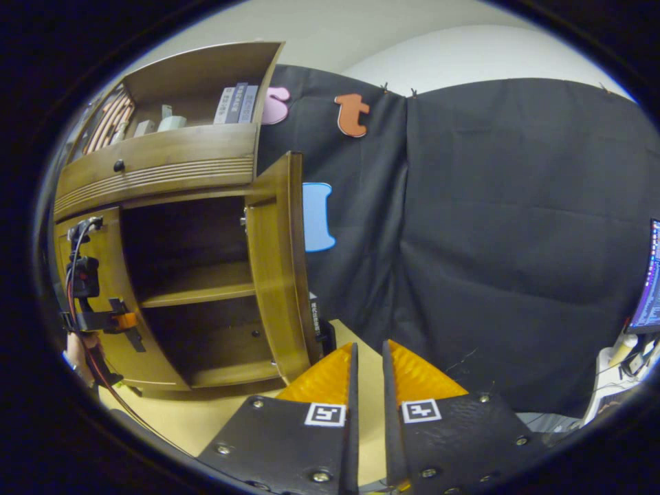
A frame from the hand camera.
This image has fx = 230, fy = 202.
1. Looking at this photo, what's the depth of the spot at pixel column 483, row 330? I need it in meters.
0.668 m
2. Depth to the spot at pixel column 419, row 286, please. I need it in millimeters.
962 mm
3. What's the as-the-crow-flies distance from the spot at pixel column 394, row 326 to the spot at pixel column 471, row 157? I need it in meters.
1.054 m
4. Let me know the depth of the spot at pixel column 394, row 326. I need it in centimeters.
113.0 cm
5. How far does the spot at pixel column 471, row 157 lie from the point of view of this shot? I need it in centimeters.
69.0 cm
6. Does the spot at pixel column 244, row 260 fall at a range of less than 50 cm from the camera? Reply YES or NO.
NO
